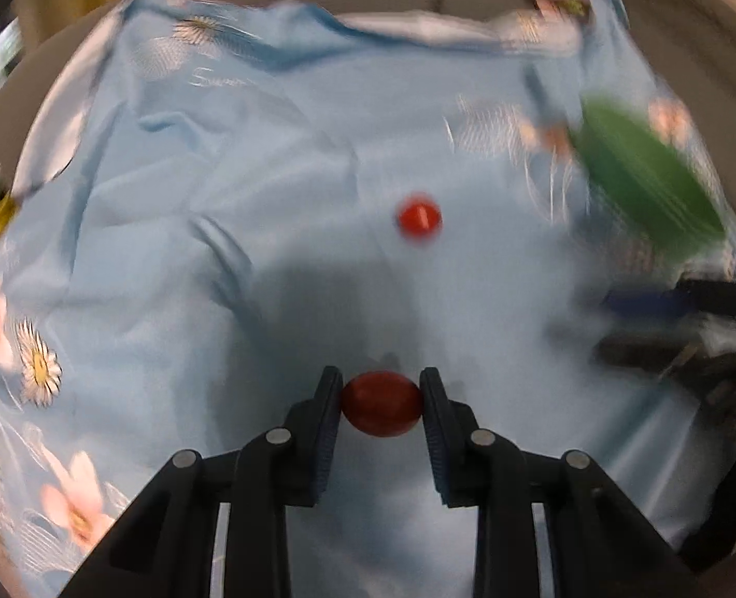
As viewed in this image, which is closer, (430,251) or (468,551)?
(468,551)

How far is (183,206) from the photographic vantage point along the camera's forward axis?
0.643ft

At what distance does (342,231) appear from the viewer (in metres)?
0.20

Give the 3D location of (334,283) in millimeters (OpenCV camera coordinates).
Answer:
(-19, -9, 183)

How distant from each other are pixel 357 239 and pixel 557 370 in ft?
0.49

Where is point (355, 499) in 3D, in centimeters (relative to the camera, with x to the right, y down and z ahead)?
(-0.7, 9.3, 12.6)

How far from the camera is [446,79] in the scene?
1.084 feet

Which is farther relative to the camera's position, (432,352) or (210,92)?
(210,92)

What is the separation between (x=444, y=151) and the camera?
223 mm

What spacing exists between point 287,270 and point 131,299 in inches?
3.85

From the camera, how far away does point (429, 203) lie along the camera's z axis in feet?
0.63

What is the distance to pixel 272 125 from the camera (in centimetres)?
21.5

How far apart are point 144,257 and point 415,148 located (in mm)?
198

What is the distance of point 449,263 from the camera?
19.5 cm

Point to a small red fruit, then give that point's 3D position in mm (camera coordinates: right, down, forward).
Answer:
(381,403), at (4, 37, 107)

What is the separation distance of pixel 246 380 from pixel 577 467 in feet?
0.44

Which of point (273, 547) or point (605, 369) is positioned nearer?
point (273, 547)

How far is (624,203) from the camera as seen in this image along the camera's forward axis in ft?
0.61

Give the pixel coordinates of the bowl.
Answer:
(647, 176)
